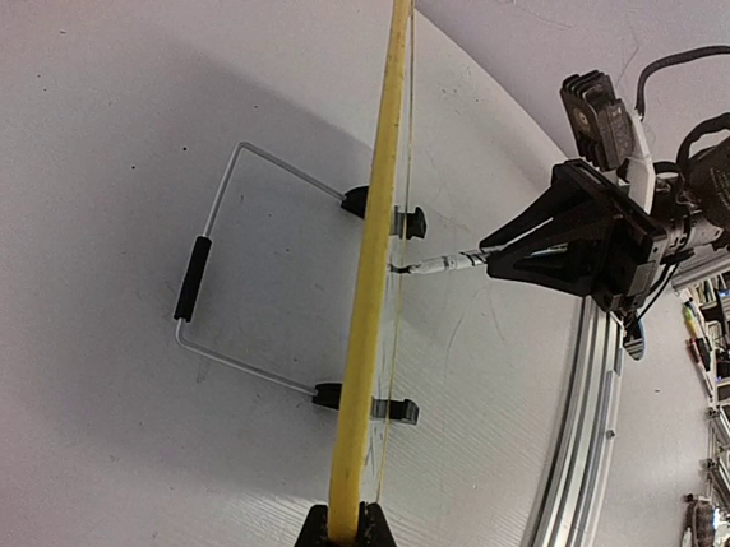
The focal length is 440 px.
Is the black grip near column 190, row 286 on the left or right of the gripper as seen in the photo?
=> left
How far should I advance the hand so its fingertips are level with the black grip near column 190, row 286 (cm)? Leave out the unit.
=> 17.5
